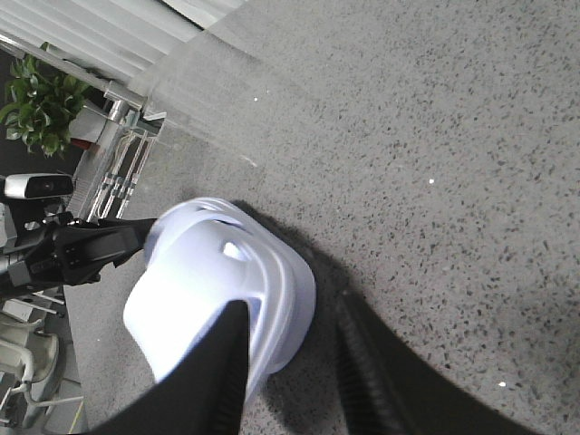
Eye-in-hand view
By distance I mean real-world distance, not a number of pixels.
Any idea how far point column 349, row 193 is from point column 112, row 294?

Roughly 520 millimetres.

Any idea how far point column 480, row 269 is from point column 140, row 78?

Roughly 1379 millimetres.

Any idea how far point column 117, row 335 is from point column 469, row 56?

Roughly 535 millimetres.

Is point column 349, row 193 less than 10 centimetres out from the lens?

No.

